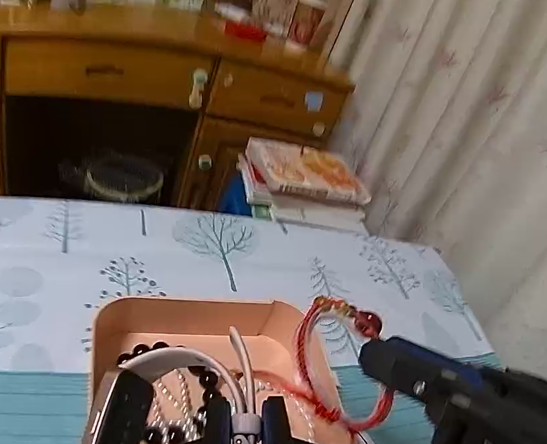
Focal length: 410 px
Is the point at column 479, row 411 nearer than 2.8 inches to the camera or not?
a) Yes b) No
b) No
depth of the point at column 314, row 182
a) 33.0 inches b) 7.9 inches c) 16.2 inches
a) 33.0 inches
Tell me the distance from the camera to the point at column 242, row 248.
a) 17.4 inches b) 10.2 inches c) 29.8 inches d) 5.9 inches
a) 17.4 inches
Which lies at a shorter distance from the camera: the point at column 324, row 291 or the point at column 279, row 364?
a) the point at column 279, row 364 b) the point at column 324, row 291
a) the point at column 279, row 364
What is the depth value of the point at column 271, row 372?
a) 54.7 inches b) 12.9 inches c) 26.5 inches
b) 12.9 inches
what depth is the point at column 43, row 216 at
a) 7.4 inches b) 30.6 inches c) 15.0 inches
c) 15.0 inches
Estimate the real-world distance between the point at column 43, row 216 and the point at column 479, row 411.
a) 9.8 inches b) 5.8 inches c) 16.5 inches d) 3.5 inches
c) 16.5 inches
